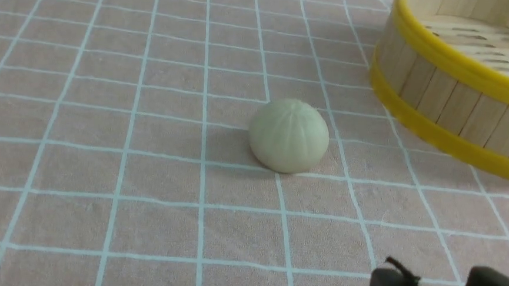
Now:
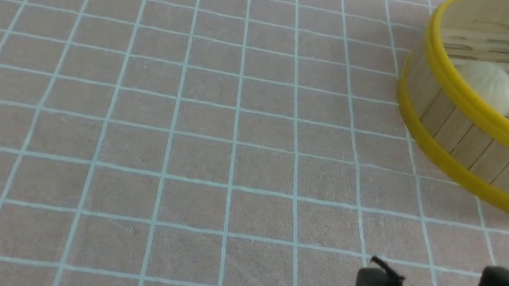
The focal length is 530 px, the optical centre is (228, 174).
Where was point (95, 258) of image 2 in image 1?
[46, 235]
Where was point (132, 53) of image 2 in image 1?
[86, 48]
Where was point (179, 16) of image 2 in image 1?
[136, 18]
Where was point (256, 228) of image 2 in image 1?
[236, 200]
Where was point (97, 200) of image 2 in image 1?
[48, 178]
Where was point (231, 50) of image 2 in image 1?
[193, 46]
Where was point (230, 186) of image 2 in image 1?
[203, 162]
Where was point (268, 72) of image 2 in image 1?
[233, 63]
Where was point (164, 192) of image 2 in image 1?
[128, 167]
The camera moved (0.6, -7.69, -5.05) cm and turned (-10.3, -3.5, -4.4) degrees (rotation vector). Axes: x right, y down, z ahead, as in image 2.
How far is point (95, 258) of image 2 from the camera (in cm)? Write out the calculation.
In image 1: (46, 235)
Lens distortion: small
With the camera's turn undone = (46, 235) rotated by (10.3, 3.5, 4.4) degrees = (81, 127)
Shift in y = 127 - 258 = -131 px
Pixels from centre = 127 - 174 = -47 px
Depth = (focal length × move down - pixels from centre × move ahead) / shift = (530 × (-7.69) - (-47) × (-5.05)) / (-131) = (-4075.7 - 237.35) / (-131) = -4313.05 / (-131) = 32.9 cm
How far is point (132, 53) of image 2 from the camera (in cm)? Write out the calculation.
In image 1: (86, 48)
Lens distortion: small
With the camera's turn undone = (86, 48) rotated by (10.3, 3.5, 4.4) degrees = (127, -66)
Shift in y = -66 - 53 = -119 px
Pixels from centre = -66 - 174 = -240 px
Depth = (focal length × move down - pixels from centre × move ahead) / shift = (530 × (-7.69) - (-240) × (-5.05)) / (-119) = (-4075.7 - 1212) / (-119) = -5287.7 / (-119) = 44.4 cm
